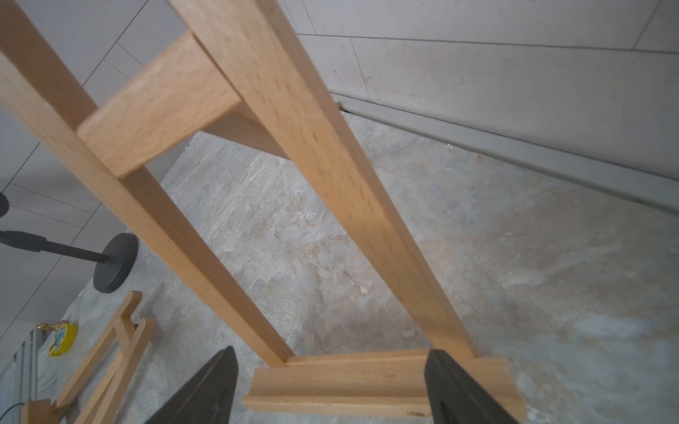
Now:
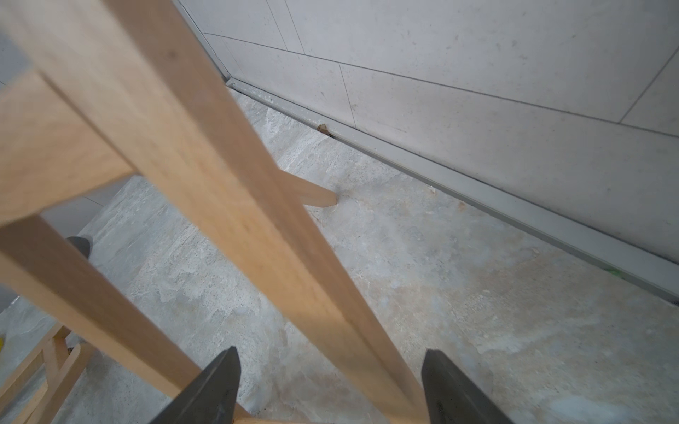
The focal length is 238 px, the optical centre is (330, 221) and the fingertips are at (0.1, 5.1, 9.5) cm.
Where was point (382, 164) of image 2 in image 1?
[398, 131]
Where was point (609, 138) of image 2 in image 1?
[623, 67]
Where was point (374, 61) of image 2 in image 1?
[384, 29]
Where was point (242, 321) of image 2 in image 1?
[281, 286]
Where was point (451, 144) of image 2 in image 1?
[466, 101]
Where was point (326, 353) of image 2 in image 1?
[372, 257]
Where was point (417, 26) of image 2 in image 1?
out of view
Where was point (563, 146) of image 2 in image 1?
[578, 83]
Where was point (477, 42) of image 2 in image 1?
out of view
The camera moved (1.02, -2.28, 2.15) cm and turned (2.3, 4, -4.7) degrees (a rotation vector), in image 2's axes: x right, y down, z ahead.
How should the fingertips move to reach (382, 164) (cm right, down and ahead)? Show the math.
Match in image 1: (398, 131)
Lens distortion: small, but non-square pixels can throw off triangulation
Depth ≈ 28.3 cm
Right of the camera ≈ 6.1 cm
Down from the camera ≈ -6.3 cm
From the fingertips = (right, down, depth) - fingertips = (6.1, -6.3, 28.3) - (0.1, 5.1, 9.5) = (6.0, -11.4, 18.8) cm
Is that point where the fingertips would close? no
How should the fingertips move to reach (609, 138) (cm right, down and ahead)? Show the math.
Match in image 1: (623, 67)
Lens distortion: small, but non-square pixels can throw off triangulation
Depth ≈ 14.4 cm
Right of the camera ≈ 16.9 cm
Down from the camera ≈ -4.7 cm
From the fingertips = (right, down, depth) - fingertips = (16.9, -4.7, 14.4) - (0.1, 5.1, 9.5) = (16.8, -9.8, 4.9) cm
Is that point where the fingertips would close? no
